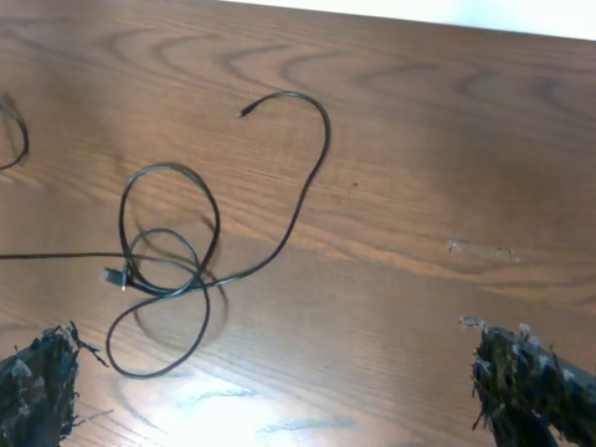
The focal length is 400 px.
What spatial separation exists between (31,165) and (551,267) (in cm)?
70.5

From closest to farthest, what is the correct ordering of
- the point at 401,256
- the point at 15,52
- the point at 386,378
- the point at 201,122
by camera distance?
the point at 386,378 < the point at 401,256 < the point at 201,122 < the point at 15,52

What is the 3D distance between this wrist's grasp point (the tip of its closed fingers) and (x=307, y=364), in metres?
0.41

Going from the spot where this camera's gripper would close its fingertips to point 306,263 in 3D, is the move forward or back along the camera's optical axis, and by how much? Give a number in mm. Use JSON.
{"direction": "forward", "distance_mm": 411}

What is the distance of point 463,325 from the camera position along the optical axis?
0.48m

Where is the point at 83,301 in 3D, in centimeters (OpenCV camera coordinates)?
(-28.5, 10.3, 51.3)

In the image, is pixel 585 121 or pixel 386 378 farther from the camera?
pixel 585 121

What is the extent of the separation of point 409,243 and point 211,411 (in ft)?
1.02

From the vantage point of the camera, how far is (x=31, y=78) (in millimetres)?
601

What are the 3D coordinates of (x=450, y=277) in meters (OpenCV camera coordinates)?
(0.178, 0.064, 0.490)

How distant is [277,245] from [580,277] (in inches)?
13.75

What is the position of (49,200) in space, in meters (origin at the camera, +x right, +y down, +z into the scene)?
(-0.358, -0.033, 0.550)

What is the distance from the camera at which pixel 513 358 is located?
85mm

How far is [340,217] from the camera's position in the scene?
51.6cm

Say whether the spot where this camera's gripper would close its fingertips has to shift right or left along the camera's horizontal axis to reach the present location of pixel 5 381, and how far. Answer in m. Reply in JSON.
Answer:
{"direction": "left", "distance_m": 0.045}

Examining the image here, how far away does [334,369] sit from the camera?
47.5 centimetres

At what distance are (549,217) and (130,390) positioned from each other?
1.796ft

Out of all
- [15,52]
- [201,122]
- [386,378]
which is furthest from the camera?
[15,52]

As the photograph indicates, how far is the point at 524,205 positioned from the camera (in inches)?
19.85

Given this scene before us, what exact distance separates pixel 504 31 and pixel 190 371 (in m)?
0.60

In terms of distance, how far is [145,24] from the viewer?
60.8 cm

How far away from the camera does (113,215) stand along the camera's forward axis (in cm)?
53.8

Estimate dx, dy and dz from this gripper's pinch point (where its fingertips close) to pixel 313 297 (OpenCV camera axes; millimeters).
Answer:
(26, 56, 401)

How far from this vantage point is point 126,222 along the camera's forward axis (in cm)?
53.4

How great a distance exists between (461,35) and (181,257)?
48.2cm

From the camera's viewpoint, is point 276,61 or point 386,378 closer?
point 386,378

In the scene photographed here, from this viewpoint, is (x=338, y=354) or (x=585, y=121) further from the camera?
(x=585, y=121)
